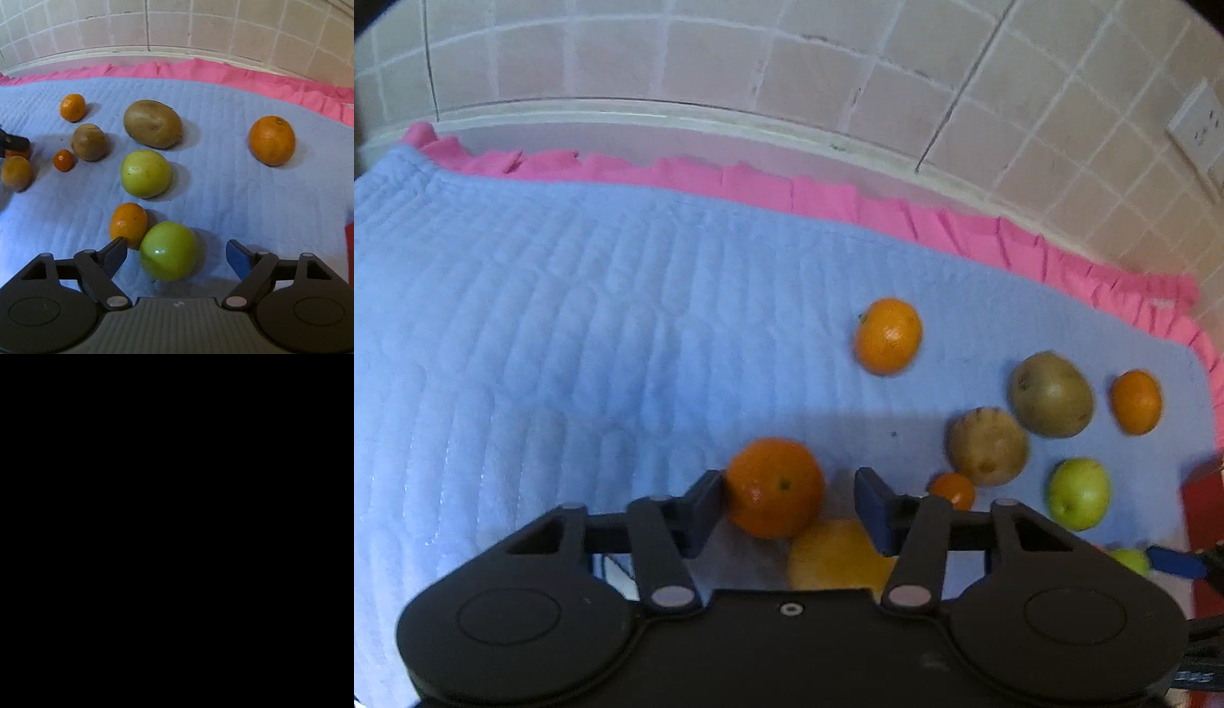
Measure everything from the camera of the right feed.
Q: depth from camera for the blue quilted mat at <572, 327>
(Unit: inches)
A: 6.3 in
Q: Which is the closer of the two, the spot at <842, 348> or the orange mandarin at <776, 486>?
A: the orange mandarin at <776, 486>
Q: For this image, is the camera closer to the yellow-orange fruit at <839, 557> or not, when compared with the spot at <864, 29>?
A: yep
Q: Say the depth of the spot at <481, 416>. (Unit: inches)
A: 4.7 in
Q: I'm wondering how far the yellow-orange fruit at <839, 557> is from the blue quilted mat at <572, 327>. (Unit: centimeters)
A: 14.4 cm
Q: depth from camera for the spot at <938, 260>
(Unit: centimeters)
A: 28.1 cm
